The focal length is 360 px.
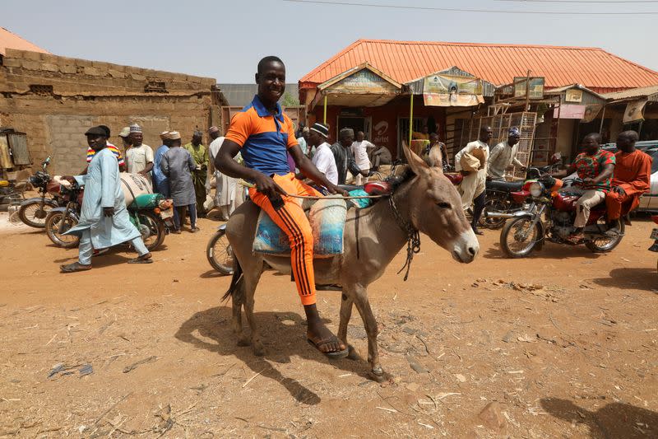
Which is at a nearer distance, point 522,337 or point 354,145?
point 522,337

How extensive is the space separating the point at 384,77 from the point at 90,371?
467 inches

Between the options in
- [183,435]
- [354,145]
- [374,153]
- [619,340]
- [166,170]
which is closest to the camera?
[183,435]

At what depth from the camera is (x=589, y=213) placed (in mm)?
6625

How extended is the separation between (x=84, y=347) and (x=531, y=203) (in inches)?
297

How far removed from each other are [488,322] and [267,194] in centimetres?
304

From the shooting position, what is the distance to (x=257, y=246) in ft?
10.1

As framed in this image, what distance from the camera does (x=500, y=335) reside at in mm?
3951

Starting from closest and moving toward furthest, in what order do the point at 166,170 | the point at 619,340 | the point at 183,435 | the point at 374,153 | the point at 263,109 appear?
1. the point at 183,435
2. the point at 263,109
3. the point at 619,340
4. the point at 166,170
5. the point at 374,153

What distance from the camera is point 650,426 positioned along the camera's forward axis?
2637 millimetres

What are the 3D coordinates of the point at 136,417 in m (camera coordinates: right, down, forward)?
(-1.45, 1.49, 2.74)

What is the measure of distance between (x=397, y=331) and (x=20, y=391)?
3.49 metres

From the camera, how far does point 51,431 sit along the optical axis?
2.59m

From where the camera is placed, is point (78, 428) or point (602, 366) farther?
point (602, 366)

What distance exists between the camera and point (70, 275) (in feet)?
19.4

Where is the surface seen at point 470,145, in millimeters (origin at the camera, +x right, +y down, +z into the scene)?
(3226, -1693, 8328)

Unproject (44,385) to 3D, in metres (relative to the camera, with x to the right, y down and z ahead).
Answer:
(-2.44, 1.42, 3.13)

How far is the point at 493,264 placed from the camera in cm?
646

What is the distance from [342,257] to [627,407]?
2.50 metres

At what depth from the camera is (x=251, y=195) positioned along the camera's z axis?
3.21m

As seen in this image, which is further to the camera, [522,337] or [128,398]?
[522,337]

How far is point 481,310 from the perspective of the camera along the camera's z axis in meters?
4.58

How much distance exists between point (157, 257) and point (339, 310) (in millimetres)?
4118
